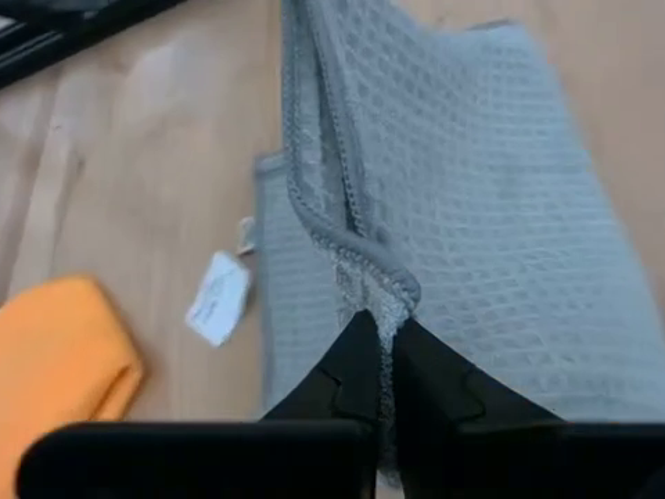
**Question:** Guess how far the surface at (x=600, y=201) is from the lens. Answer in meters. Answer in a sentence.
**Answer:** From where the picture was taken, the surface at (x=600, y=201) is about 0.211 metres away.

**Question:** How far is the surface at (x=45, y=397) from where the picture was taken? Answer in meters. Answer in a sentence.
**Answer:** The camera sees the surface at (x=45, y=397) at a depth of 0.264 metres.

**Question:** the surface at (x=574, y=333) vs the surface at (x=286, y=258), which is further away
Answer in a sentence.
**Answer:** Of the surface at (x=574, y=333) and the surface at (x=286, y=258), the more distant from the viewpoint is the surface at (x=286, y=258).

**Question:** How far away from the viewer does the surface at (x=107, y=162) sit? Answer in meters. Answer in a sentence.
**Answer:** The z-distance from the camera to the surface at (x=107, y=162) is 0.372 metres.

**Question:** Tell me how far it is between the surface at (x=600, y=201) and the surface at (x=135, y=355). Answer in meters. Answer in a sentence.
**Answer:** The surface at (x=135, y=355) lies at a distance from the surface at (x=600, y=201) of about 0.268 metres.

